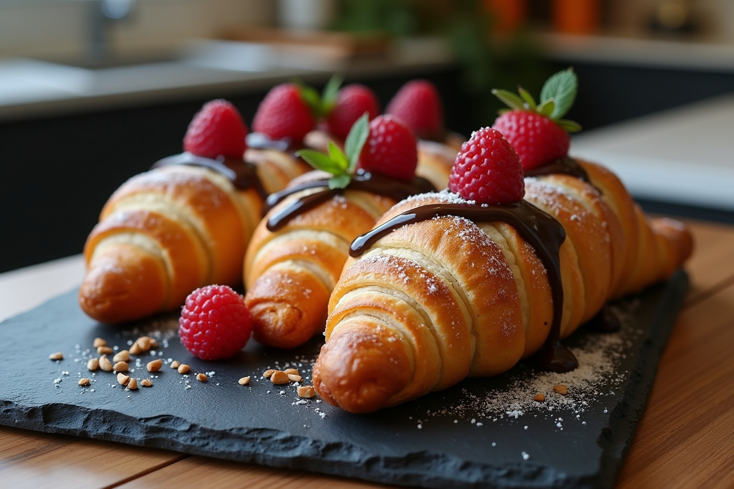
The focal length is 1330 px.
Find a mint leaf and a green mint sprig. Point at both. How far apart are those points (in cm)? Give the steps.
Mint leaf: pixel (356, 139), depth ~ 46.0 cm
Green mint sprig: pixel (549, 99), depth ~ 46.7 cm
Offset across the image ~ 6.9 cm
Depth offset = 46.7 - 46.0 = 0.7 cm
Straight-line distance = sqrt(offset across the image**2 + depth offset**2) = sqrt(6.9**2 + 0.7**2) = 6.9 cm
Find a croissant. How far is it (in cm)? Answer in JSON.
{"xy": [485, 284], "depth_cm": 39.7}
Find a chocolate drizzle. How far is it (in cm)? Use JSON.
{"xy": [530, 233], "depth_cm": 41.2}
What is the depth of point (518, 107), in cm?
46.6
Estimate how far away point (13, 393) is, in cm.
40.2
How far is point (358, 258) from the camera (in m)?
0.414
